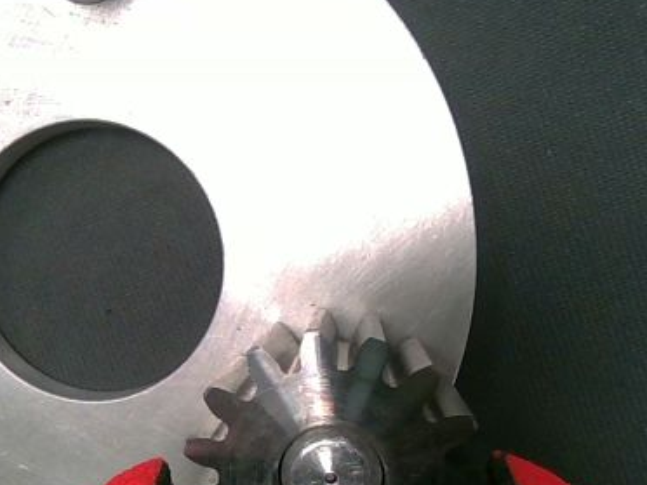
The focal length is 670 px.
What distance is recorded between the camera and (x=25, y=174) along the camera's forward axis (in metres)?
0.123

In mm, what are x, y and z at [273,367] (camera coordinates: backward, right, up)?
(-90, -7, -17)

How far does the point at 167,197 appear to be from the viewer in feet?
0.399

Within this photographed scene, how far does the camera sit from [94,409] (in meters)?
0.116

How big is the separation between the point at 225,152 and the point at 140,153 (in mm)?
18

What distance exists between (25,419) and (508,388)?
0.088 m

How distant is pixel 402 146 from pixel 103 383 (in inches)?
2.73

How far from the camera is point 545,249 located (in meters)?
0.121

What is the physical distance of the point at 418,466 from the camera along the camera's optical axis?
0.284 ft

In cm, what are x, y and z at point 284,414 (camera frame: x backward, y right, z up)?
(-8.7, -0.5, -2.3)

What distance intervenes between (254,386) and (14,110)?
0.067m

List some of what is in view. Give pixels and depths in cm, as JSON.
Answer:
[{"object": "carrier pin", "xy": [333, 471], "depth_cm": 8.6}]

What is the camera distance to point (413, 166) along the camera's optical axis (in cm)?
11.4

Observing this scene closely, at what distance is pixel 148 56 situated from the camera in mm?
115

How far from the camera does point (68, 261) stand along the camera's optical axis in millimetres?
123
